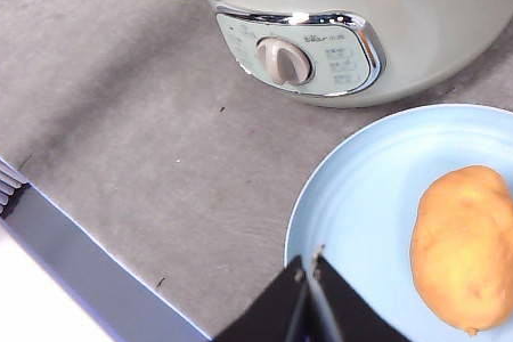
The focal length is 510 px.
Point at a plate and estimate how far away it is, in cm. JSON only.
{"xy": [357, 204], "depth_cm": 36.3}
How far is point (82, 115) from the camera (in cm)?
51.3
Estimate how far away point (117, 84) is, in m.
0.519
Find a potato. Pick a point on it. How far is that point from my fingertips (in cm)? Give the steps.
Where the fingertips would meet: pixel (308, 268), depth ≈ 13.4 cm
Potato: pixel (467, 228), depth ≈ 27.5 cm
Forward = object depth − fingertip depth = 27.5 − 13.4 = 14.1 cm
Right of the fingertips ≈ 8.5 cm
Down from the fingertips ≈ 0.6 cm
Distance = √(forward² + right² + down²) = √(14.1² + 8.5² + 0.6²) = 16.5 cm
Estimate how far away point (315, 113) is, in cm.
42.3
